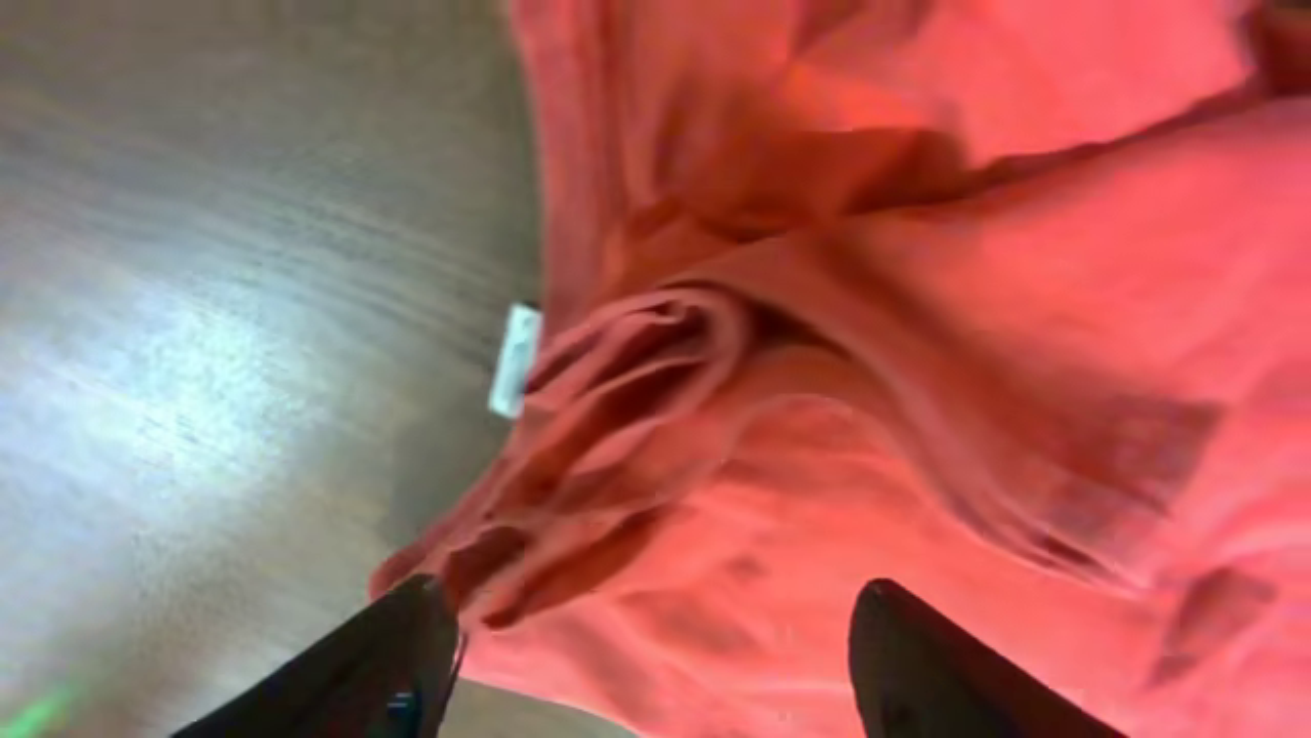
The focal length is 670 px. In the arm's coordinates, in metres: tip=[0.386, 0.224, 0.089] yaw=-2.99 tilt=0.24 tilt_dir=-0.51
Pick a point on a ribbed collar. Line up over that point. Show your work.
Ribbed collar: pixel (656, 351)
Going straight down, the gripper lands at: (697, 456)
Gap right in the picture ≈ -0.010 m
Gap up in the picture ≈ 0.023 m
Picture right, in the arm's axes = (cos(yaw), sin(yaw)) = (cos(-2.99), sin(-2.99)) = (-0.989, -0.151)
Picture up, in the arm's axes = (-sin(yaw), cos(yaw)) = (0.151, -0.989)
Move = gap right × picture right + gap up × picture up = -0.010 × (-0.989, -0.151) + 0.023 × (0.151, -0.989) = (0.013, -0.021) m
Goal = tip + move = (0.386, 0.224) + (0.013, -0.021) = (0.399, 0.203) m
Length of the move = √(0.013² + (-0.021)²) = 0.025 m
Lined up before the move (within 0.02 m)? 0.025 ≥ 0.02, so no
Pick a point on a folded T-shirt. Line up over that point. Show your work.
Folded T-shirt: pixel (984, 308)
Going straight down, the gripper lands at: (697, 456)
Gap right in the picture ≈ 0.060 m
Gap up in the picture ≈ 0.032 m
Picture right, in the arm's axes = (cos(yaw), sin(yaw)) = (cos(-2.99), sin(-2.99)) = (-0.989, -0.151)
Picture up, in the arm's axes = (-sin(yaw), cos(yaw)) = (0.151, -0.989)
Move = gap right × picture right + gap up × picture up = 0.060 × (-0.989, -0.151) + 0.032 × (0.151, -0.989) = (-0.055, -0.041) m
Goal = tip + move = (0.386, 0.224) + (-0.055, -0.041) = (0.331, 0.183) m
Length of the move = √((-0.055)² + (-0.041)²) = 0.069 m
Lined up before the move (within 0.02 m)? 0.069 ≥ 0.02, so no
